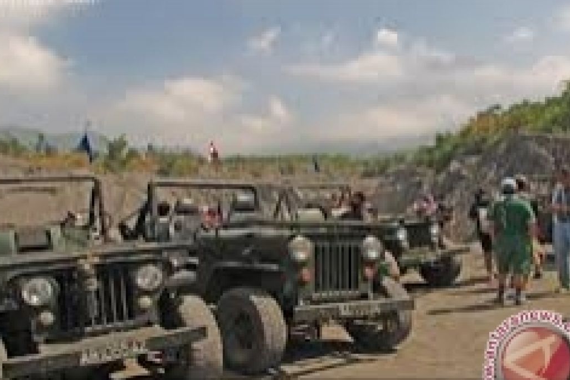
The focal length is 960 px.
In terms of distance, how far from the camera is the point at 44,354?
6.52 metres

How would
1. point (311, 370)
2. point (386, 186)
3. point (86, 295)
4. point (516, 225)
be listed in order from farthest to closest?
1. point (386, 186)
2. point (516, 225)
3. point (311, 370)
4. point (86, 295)

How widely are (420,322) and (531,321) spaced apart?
3454 mm

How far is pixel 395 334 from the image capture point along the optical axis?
31.3 ft

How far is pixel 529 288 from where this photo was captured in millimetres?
13578

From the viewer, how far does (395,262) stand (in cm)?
1200

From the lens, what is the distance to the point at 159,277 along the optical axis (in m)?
7.26

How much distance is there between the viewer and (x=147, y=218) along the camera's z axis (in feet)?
28.3

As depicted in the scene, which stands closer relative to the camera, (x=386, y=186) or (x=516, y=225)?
(x=516, y=225)

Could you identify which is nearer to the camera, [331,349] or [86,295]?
[86,295]

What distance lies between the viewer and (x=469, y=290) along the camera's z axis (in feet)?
46.2

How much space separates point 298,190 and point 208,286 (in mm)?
2180

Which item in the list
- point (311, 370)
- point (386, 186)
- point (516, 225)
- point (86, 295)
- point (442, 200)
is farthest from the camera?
point (386, 186)

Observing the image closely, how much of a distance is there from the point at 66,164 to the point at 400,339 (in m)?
35.9

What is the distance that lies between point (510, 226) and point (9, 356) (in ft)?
22.5

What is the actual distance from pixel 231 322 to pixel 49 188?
6.78 ft

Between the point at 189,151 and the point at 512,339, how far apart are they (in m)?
54.1

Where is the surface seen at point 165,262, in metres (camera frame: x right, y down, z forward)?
(-0.92, 0.56, 7.37)

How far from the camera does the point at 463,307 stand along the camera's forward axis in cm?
1230

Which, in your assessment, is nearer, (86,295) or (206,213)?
(86,295)

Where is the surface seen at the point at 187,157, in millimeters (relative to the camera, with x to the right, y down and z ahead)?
(-5730, -1915, 56206)

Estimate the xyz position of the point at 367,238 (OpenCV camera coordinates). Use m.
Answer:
(0.80, 0.47, 9.25)

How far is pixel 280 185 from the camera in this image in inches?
427
